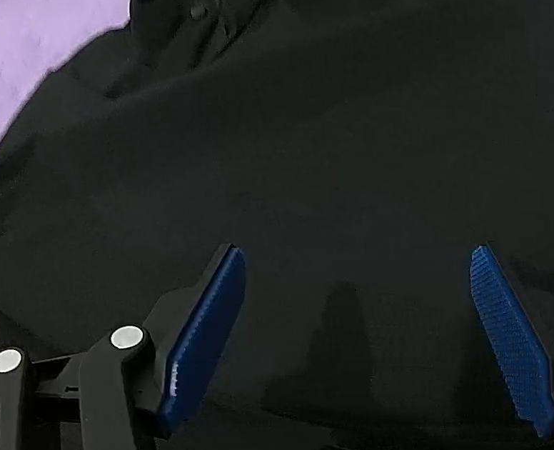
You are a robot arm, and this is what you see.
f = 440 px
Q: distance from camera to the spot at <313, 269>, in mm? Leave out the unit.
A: 200
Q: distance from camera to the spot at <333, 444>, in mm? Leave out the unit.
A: 165
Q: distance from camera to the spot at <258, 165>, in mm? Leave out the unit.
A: 243
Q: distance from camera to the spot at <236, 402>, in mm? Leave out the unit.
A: 190
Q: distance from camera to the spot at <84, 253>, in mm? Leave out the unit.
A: 281
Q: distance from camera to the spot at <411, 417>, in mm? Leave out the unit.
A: 151
